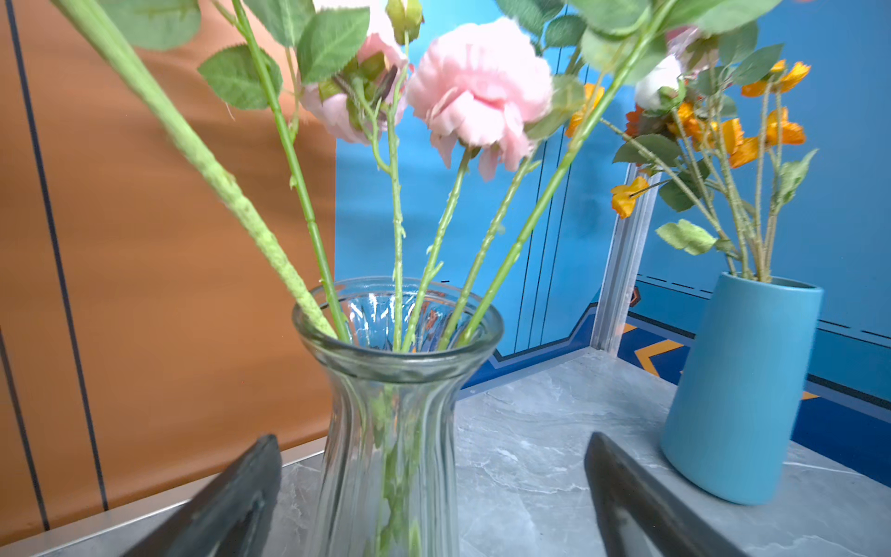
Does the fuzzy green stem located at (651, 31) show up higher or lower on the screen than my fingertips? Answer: Higher.
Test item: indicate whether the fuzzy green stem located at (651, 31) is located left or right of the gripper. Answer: Right.
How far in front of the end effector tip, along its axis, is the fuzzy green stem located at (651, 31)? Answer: 12.0 cm.
